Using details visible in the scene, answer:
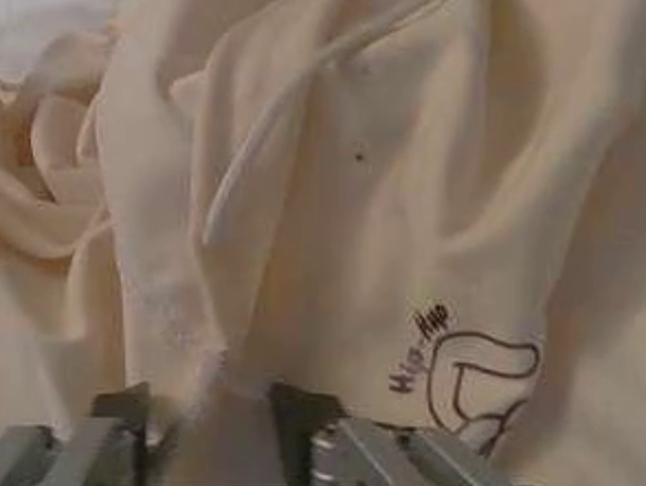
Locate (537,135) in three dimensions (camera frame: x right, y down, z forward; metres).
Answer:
(0.049, -0.026, 0.214)

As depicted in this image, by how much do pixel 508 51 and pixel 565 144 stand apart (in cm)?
3.8

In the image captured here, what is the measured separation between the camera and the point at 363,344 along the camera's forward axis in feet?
0.69

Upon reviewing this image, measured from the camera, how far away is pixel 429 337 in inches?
8.05

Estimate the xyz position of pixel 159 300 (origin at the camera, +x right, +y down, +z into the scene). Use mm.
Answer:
(-41, 14, 214)

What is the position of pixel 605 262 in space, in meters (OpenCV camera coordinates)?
(0.063, 0.004, 0.211)

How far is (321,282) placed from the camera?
21.8 cm

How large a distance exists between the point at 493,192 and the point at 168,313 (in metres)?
0.08

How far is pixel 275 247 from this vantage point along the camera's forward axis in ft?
0.73

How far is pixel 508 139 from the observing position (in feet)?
0.71

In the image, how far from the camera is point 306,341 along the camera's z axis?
0.22 m

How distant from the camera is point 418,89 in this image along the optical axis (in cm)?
22.2

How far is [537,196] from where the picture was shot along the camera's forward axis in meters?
0.20

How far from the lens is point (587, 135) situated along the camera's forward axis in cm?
20.4
